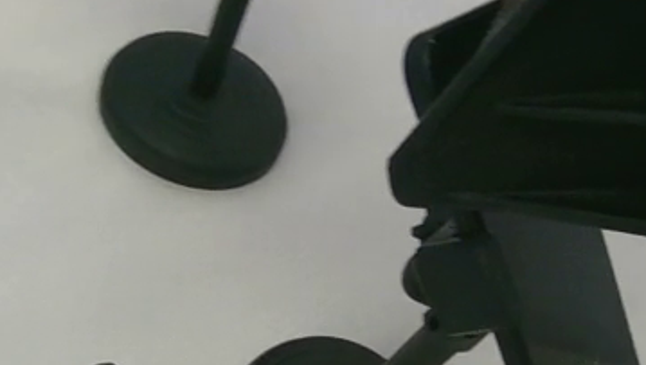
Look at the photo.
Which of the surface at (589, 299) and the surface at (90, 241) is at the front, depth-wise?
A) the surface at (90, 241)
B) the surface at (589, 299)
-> B
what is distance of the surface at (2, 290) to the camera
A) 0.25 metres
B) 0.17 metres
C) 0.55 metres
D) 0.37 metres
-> D
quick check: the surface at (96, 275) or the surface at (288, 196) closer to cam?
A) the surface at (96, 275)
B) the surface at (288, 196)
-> A
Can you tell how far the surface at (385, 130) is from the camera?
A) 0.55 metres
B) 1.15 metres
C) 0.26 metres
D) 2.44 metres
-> A
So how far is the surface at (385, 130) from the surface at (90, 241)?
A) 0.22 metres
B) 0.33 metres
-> A
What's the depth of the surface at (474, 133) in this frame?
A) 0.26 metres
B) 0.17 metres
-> B
